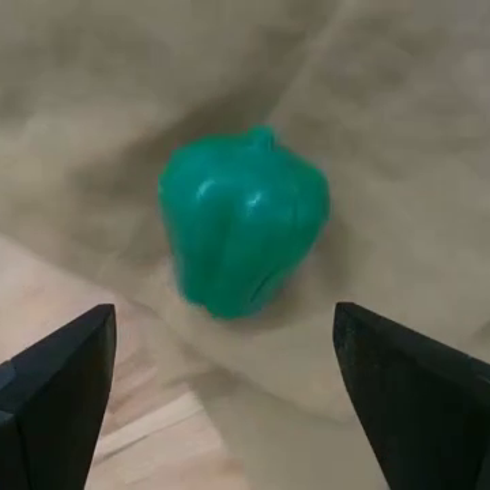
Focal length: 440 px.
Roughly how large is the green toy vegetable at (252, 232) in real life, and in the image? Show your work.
Actual span: about 5.0 cm
Edges: (231, 136), (267, 301)
Span in the image = sqrt((267 - 231)^2 + (301 - 136)^2) = 169 px
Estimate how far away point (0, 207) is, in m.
0.17
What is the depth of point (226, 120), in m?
0.14
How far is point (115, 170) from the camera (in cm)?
14.9
